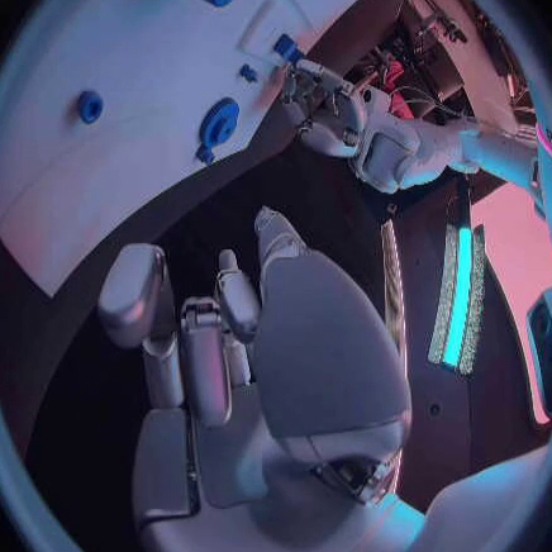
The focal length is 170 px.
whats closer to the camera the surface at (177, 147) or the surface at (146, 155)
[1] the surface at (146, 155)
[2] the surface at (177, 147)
[1] the surface at (146, 155)
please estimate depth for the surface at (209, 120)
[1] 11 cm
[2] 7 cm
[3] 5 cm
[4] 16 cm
[4] 16 cm
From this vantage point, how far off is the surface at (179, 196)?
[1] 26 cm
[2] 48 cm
[1] 26 cm
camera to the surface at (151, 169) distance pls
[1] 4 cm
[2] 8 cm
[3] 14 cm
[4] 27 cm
[3] 14 cm
